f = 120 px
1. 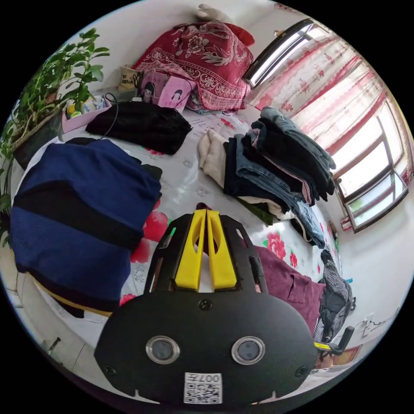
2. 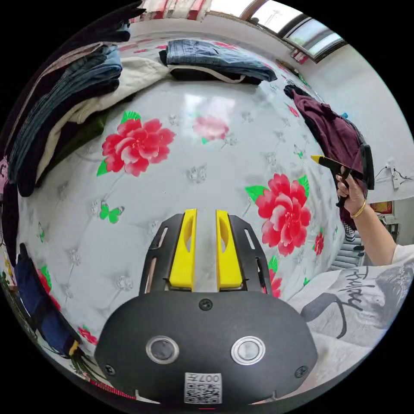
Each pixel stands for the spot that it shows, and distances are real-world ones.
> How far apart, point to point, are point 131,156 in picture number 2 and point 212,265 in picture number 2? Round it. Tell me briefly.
It comes to 10 inches.
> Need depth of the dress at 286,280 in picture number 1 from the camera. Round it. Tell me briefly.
Close to 15 inches.
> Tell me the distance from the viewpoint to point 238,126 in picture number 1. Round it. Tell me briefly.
It's 38 inches away.
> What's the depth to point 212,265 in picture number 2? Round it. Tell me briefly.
Somewhere near 8 inches.
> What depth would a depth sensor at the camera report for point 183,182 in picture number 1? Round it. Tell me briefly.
That's 15 inches.
